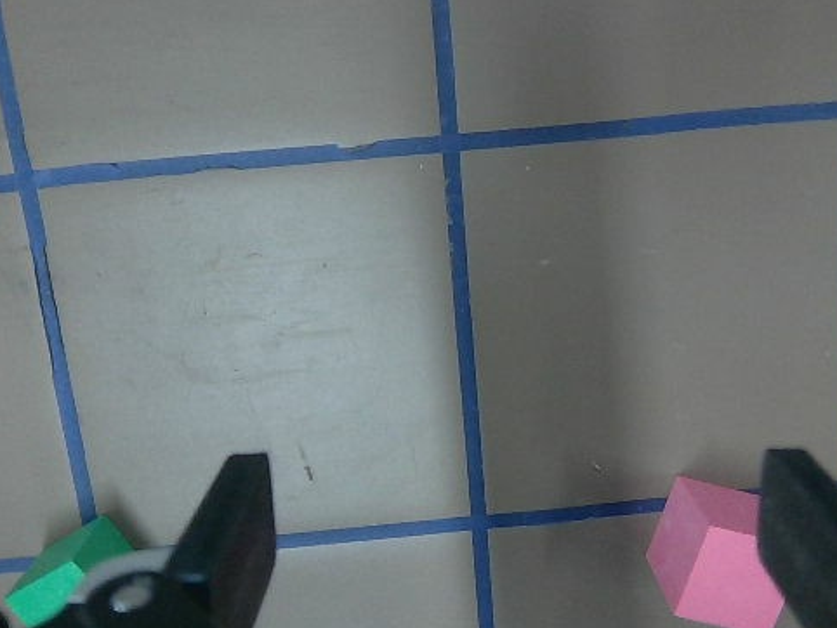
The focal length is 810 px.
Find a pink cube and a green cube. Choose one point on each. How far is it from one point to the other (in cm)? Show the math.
Pink cube: at (704, 556), depth ≈ 45.7 cm
Green cube: at (39, 595), depth ≈ 45.7 cm
Difference in the image plane ≈ 37.5 cm
Depth difference = 45.7 − 45.7 = 0.0 cm
Total distance = √(difference in the image plane² + depth difference²) = √(37.5² + 0.0²) = 37.5 cm
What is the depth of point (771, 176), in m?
0.472
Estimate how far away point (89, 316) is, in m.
0.474
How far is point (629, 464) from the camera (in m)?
0.508
